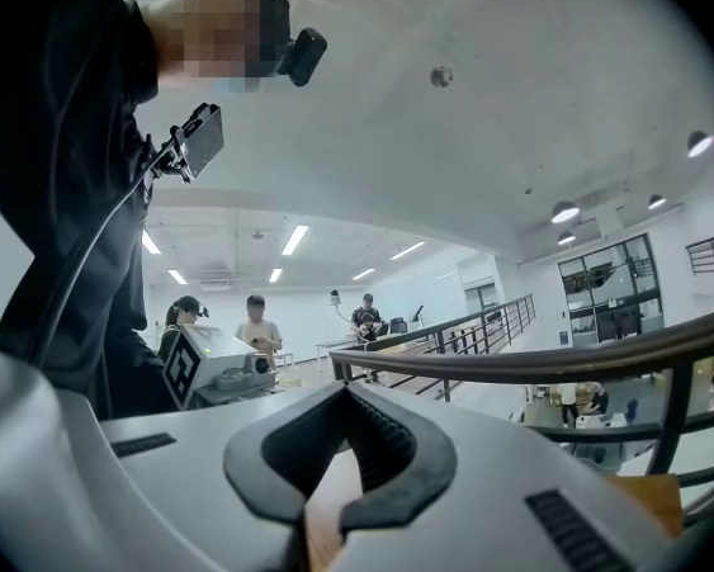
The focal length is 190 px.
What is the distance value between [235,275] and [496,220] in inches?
298.07

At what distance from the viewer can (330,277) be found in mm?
7427

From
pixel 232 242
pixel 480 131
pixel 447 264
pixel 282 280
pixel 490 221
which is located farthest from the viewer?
pixel 282 280

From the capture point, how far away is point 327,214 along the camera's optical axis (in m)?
1.77

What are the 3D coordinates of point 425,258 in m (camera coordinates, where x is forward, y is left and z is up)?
(5.739, -2.110, 0.863)

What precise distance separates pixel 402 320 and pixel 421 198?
3.99 meters

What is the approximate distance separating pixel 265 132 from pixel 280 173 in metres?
0.53

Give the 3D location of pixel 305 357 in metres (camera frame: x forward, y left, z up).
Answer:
(6.091, 1.743, -2.397)

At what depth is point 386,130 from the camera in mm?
2088

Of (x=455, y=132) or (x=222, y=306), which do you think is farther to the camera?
(x=222, y=306)

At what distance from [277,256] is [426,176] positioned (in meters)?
4.71

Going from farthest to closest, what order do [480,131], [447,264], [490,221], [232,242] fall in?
[447,264] > [232,242] > [490,221] > [480,131]

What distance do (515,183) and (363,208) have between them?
3.92 meters

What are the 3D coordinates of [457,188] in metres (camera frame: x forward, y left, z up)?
(2.934, -1.735, 1.686)

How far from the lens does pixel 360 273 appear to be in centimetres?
699.2

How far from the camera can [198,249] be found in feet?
12.91

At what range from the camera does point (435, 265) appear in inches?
217.63

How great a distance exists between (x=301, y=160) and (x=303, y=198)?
42.6 centimetres

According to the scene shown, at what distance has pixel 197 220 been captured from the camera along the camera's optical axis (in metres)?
3.00

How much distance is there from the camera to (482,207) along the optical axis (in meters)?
3.44

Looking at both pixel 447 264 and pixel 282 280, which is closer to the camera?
pixel 447 264

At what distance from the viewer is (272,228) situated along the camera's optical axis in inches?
164.78

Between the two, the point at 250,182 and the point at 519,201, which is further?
the point at 519,201
